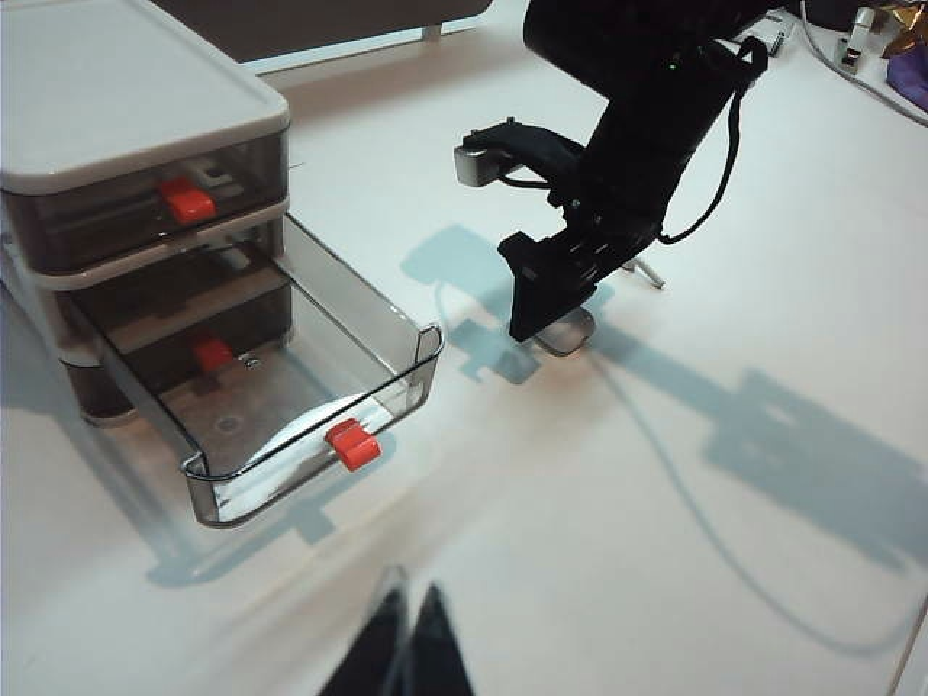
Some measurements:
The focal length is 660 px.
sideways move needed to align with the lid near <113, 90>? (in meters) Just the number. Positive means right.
-0.160

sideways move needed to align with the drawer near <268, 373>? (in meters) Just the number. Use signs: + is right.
-0.121

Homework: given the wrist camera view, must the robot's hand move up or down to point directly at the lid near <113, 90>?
up

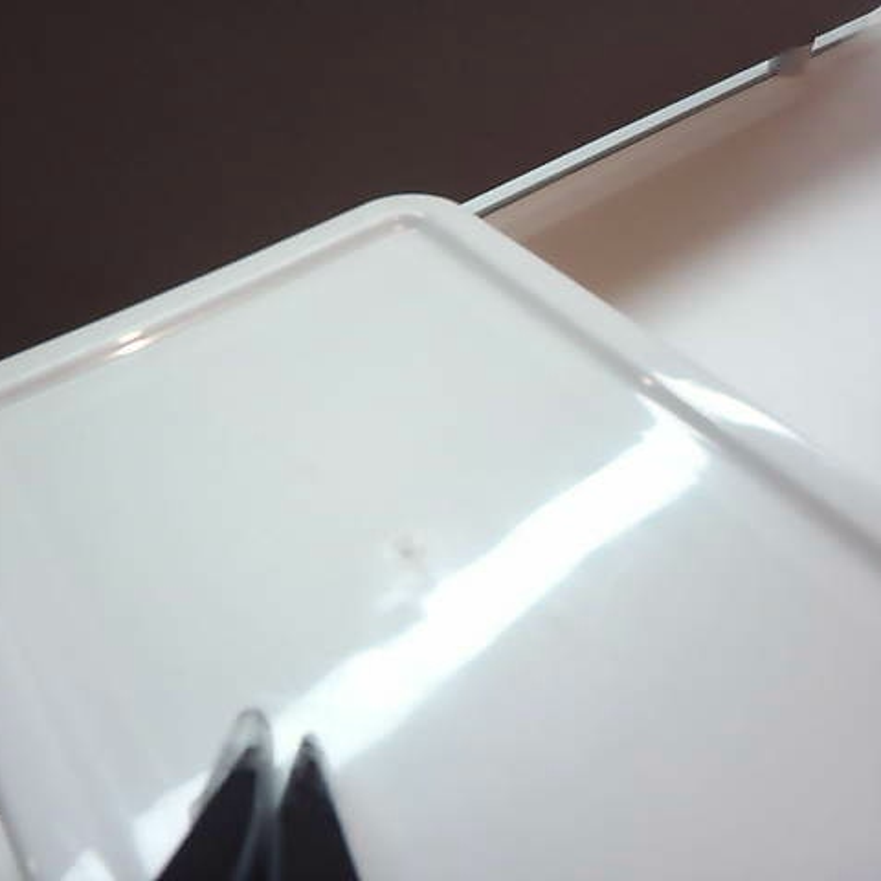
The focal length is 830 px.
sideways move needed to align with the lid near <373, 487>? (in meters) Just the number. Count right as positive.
+0.012

